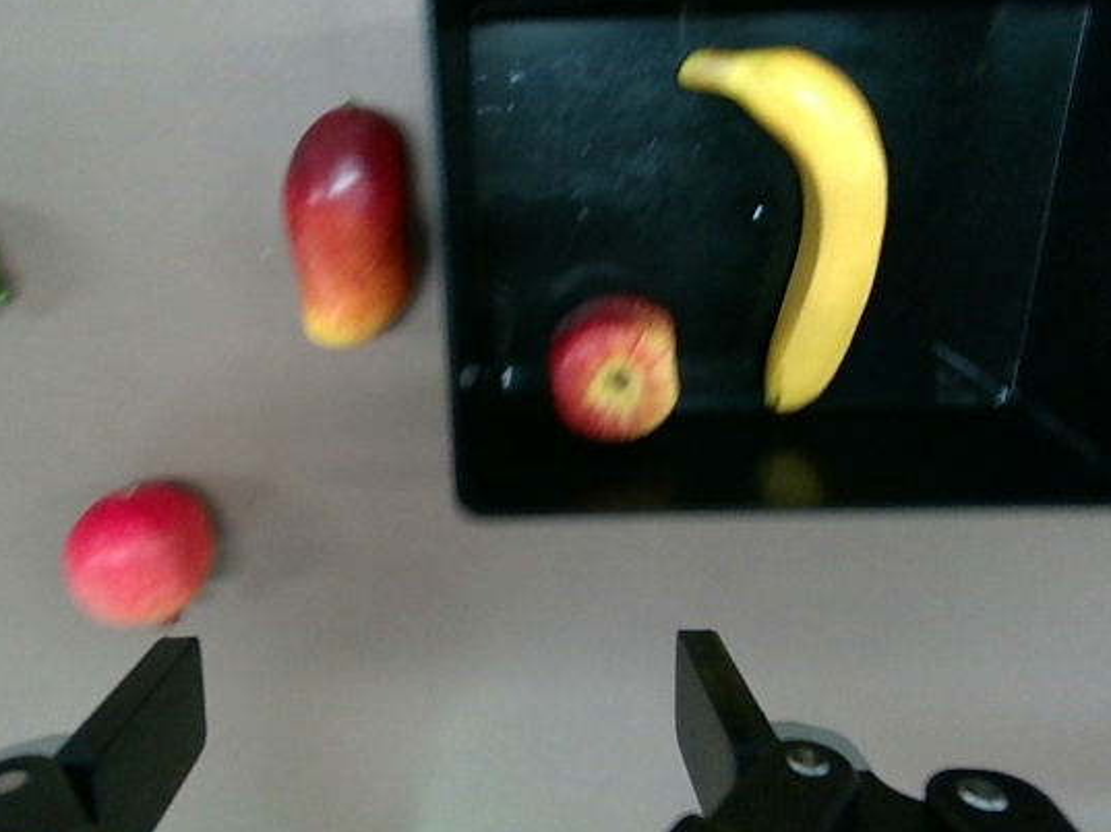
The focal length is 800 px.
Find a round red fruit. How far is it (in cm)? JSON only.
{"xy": [139, 553], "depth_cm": 43.5}
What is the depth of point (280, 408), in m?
0.469
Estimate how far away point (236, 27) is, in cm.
39.8
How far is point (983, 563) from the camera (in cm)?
49.0
